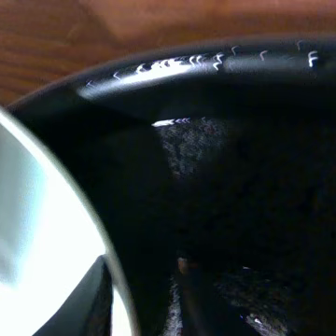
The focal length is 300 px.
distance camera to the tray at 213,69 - 7.8 cm
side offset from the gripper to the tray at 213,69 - right: 2.0 cm
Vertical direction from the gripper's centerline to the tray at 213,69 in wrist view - up
